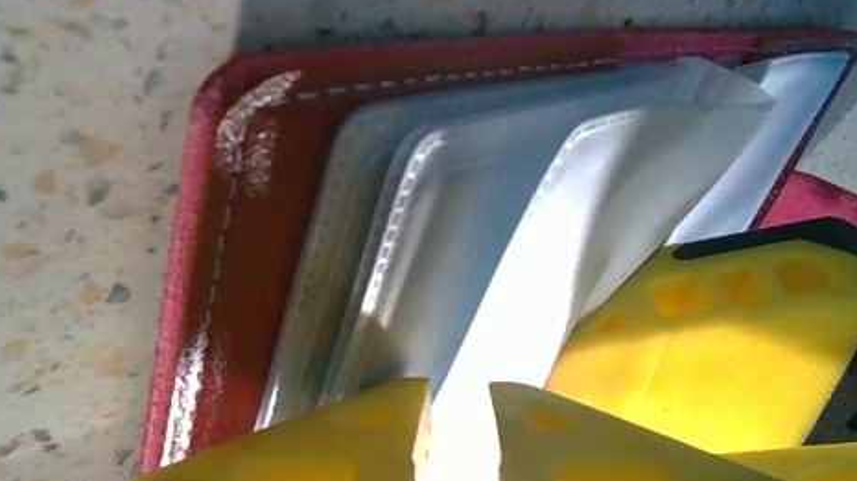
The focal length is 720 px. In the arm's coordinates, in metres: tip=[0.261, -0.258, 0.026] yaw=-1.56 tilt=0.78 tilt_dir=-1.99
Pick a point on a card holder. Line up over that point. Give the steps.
Card holder: at (236, 249)
Going straight down, the gripper lands at: (423, 380)
Gap right in the picture ≈ -0.017 m
Gap up in the picture ≈ 0.036 m
Picture right, in the arm's axes = (cos(yaw), sin(yaw)) = (cos(-1.56), sin(-1.56)) = (0.011, -1.000)
Picture up, in the arm's axes = (-sin(yaw), cos(yaw)) = (1.000, 0.011)
Move = gap right × picture right + gap up × picture up = -0.017 × (0.011, -1.000) + 0.036 × (1.000, 0.011) = (0.036, 0.017) m
Goal = tip + move = (0.261, -0.258) + (0.036, 0.017) = (0.297, -0.241) m
Distance to move = √(0.036² + 0.017²) = 0.040 m
Lined up before the move (within 0.02 m)? 0.040 ≥ 0.02, so no
